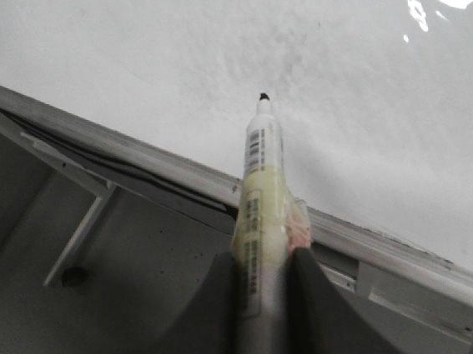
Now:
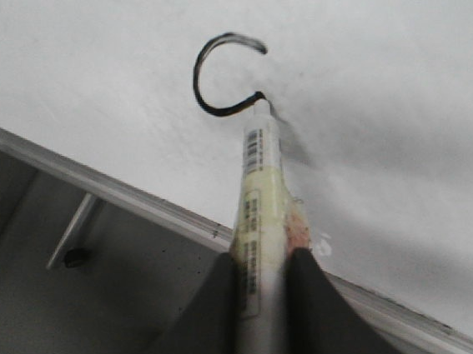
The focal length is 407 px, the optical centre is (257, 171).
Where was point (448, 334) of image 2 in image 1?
[449, 269]
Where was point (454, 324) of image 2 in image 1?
[454, 258]
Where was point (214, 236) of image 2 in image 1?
[233, 191]
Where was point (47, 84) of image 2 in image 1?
[88, 52]
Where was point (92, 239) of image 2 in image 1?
[90, 258]
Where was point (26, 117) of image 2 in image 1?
[63, 88]
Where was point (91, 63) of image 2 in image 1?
[131, 29]
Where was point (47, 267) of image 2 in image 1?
[43, 286]
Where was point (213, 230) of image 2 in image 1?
[233, 185]
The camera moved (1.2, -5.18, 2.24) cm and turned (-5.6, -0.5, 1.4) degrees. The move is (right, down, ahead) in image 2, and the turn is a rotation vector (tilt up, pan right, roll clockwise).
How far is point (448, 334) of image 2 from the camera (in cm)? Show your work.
Match in image 1: (449, 269)
Lens distortion: small
With the camera's turn undone = (449, 269) rotated by (5.6, 0.5, -1.4) degrees = (452, 223)
Disparity in y = 223 - 334 = -111 px
Pixels from centre = 223 - 171 = 52 px
Depth = (focal length * move down - pixels from centre * move ahead) / disparity = (407 * (-5.18) - 52 * 2.24) / (-111) = (-2108.26 - 116.48) / (-111) = -2224.74 / (-111) = 20.0 cm
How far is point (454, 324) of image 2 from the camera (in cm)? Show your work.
Match in image 1: (454, 258)
Lens distortion: small
With the camera's turn undone = (454, 258) rotated by (5.6, 0.5, -1.4) degrees = (457, 213)
Disparity in y = 213 - 324 = -111 px
Pixels from centre = 213 - 171 = 42 px
Depth = (focal length * move down - pixels from centre * move ahead) / disparity = (407 * (-5.18) - 42 * 2.24) / (-111) = (-2108.26 - 94.08) / (-111) = -2202.34 / (-111) = 19.8 cm
